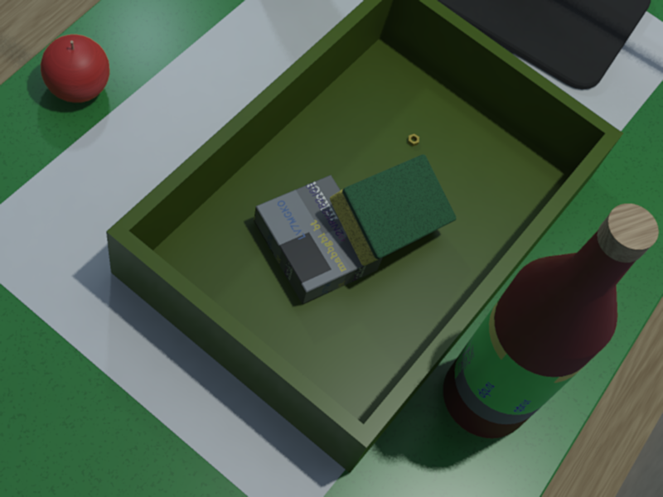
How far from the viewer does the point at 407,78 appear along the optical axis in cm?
97.5

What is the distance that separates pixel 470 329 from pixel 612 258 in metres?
0.293

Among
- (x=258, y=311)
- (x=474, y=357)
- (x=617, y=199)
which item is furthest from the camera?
(x=617, y=199)

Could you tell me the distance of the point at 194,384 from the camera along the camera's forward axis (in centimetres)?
80.6

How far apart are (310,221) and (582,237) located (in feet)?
0.854

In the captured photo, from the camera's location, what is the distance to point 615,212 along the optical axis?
0.577 meters

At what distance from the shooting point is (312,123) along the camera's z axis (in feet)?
3.065

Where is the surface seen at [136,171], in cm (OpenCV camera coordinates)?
(-17.4, -6.9, 88.8)

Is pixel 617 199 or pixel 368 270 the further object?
pixel 617 199

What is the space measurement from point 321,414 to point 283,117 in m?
0.295

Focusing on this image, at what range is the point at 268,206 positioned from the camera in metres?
0.856

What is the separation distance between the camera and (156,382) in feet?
2.633

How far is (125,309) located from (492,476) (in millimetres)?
331

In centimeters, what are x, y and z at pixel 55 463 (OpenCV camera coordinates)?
(-21.1, 16.4, 76.3)

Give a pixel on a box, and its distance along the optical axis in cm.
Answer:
[311,240], 84.7 cm

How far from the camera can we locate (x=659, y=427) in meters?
1.679

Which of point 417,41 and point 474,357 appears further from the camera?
point 417,41

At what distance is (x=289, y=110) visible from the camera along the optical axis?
2.980ft
